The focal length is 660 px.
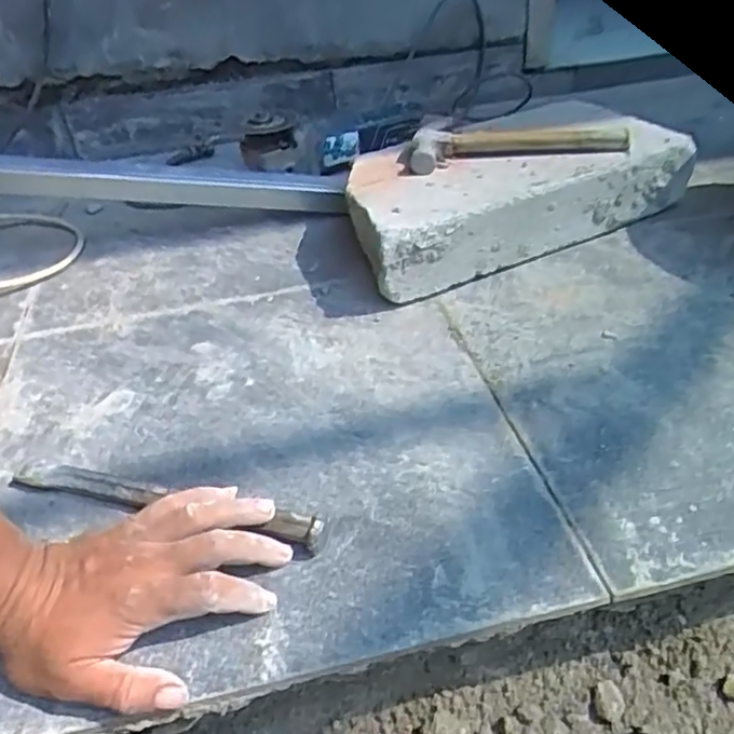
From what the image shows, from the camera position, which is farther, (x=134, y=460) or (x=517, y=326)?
(x=517, y=326)

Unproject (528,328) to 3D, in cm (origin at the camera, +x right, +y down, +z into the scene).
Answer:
(14.3, -3.4, 58.9)

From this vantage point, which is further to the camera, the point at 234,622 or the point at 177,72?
the point at 177,72

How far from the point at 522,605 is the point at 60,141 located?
1.003 m

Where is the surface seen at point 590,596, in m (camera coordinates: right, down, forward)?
(0.128, 0.131, 0.380)

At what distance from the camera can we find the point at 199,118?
102.2 centimetres

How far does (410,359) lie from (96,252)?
450mm

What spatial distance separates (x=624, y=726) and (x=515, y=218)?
16.68 inches

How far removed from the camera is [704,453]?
0.458 metres

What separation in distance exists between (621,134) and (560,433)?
37.6 centimetres

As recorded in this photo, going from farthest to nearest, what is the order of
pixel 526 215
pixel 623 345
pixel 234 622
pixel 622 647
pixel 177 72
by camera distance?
pixel 177 72 → pixel 526 215 → pixel 623 345 → pixel 622 647 → pixel 234 622

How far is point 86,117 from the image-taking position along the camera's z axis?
0.994m

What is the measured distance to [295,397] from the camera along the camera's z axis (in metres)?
0.535

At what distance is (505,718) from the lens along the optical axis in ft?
1.420

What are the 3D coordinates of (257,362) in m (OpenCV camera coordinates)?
(-0.096, -0.004, 0.581)

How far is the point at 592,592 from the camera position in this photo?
0.382 m

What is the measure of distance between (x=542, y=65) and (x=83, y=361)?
839 mm

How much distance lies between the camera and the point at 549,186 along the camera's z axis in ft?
2.113

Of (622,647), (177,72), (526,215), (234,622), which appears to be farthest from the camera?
(177,72)

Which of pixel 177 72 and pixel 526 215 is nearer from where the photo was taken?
pixel 526 215

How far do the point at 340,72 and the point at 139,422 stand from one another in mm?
705

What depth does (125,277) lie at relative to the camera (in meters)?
0.721

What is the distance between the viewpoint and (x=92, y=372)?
1.924 ft
